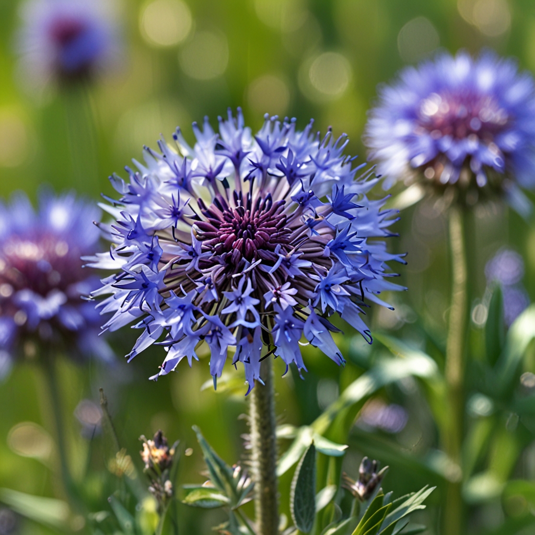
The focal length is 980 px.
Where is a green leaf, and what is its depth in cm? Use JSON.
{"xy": [379, 378], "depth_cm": 15.8}
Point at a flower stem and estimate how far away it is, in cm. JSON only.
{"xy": [59, 425], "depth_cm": 18.5}
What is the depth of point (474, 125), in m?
0.180
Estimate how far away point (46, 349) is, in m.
0.185
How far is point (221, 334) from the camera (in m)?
0.127
